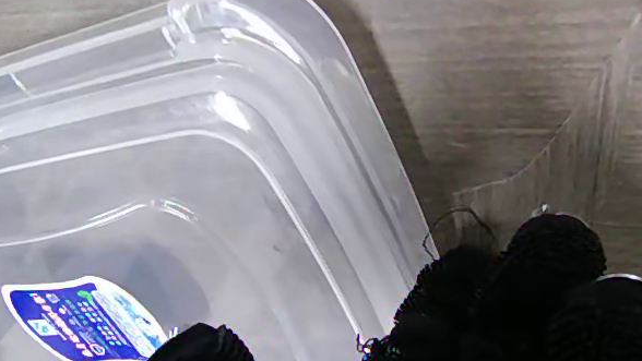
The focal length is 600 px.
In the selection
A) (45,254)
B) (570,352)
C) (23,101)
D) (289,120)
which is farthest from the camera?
(45,254)

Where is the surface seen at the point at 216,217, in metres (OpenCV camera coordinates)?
(-0.025, 0.010, 0.152)

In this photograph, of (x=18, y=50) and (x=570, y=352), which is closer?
(x=570, y=352)

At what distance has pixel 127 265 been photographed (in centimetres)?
17.4

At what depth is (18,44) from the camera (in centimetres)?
14.2

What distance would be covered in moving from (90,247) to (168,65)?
69mm

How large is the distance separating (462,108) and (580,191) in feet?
0.09

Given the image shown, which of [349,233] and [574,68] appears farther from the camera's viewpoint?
[349,233]

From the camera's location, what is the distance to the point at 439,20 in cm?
10.5

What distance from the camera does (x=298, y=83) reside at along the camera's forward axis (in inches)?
4.78

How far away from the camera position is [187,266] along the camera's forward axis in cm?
16.8

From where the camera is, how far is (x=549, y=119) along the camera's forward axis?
10.7 centimetres

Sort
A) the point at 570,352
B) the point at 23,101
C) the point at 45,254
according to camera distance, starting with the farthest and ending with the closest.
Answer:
the point at 45,254 → the point at 23,101 → the point at 570,352

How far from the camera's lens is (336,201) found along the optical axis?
13.4 cm

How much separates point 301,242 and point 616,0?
0.280 feet

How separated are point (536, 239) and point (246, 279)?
0.273 feet

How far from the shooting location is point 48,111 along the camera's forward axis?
15.0 centimetres

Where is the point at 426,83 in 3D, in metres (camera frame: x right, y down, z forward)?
(0.020, -0.018, 0.112)

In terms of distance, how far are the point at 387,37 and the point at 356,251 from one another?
0.05m

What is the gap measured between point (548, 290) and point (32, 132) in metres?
0.13

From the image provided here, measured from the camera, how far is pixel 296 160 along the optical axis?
0.432 ft

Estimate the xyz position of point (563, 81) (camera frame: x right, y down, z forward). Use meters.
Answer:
(0.042, -0.017, 0.102)

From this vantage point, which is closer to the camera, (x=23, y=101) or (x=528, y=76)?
(x=528, y=76)
